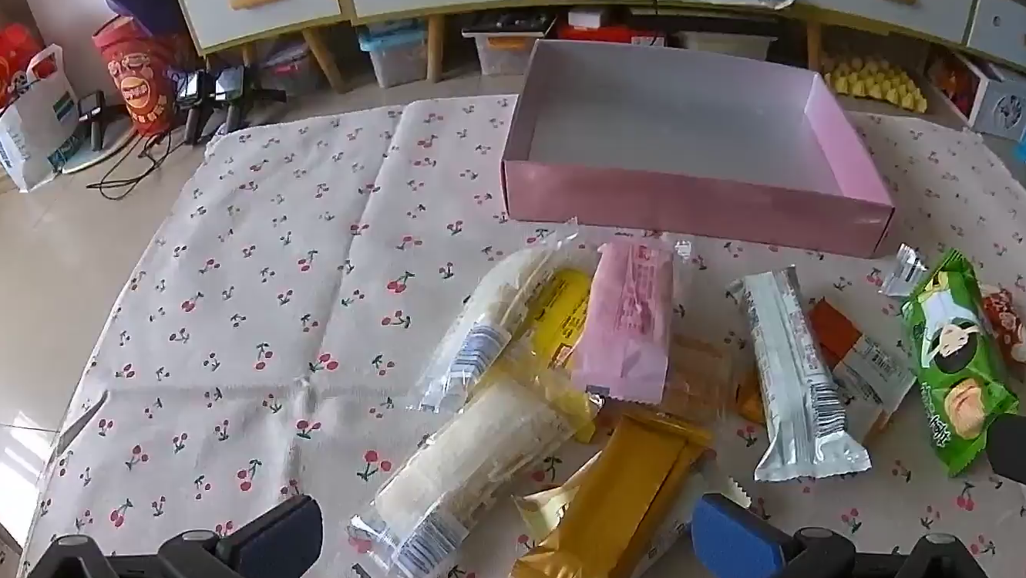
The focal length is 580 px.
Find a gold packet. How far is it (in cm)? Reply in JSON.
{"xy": [614, 519], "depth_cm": 20.8}
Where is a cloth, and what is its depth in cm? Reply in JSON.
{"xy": [240, 304], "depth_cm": 34.4}
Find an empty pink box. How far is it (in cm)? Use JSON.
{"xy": [695, 204], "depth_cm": 31.8}
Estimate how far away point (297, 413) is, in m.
0.29
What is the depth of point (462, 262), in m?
0.34
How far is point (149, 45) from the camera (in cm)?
104.7
